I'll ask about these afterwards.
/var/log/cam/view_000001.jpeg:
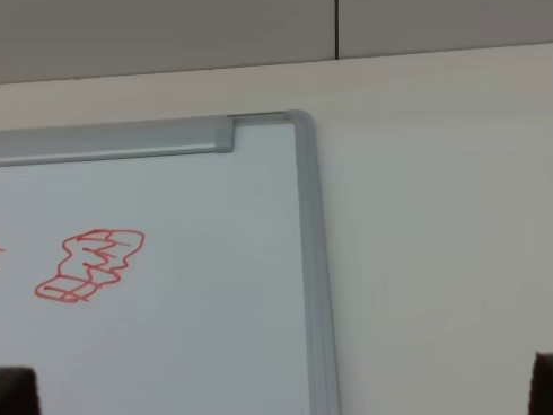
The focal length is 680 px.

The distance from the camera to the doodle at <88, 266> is 49.9 centimetres.
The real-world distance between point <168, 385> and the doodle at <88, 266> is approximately 12.6 centimetres.
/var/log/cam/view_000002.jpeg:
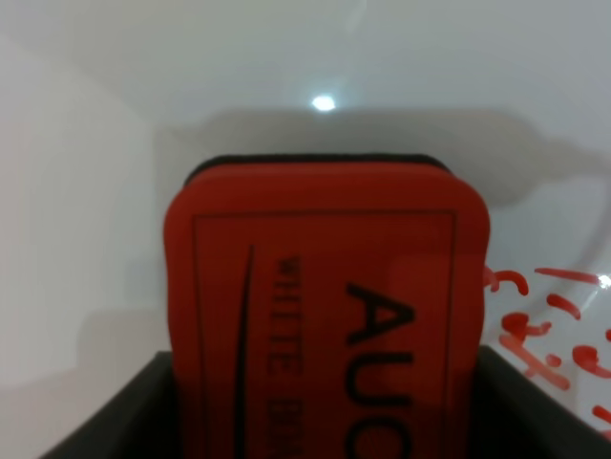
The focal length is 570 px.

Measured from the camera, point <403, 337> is 8.9 centimetres away.
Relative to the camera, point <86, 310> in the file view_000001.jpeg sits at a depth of 46.9 centimetres.
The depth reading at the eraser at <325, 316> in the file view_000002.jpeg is 8.8 centimetres.
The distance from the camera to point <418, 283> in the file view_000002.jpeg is 8.7 centimetres.
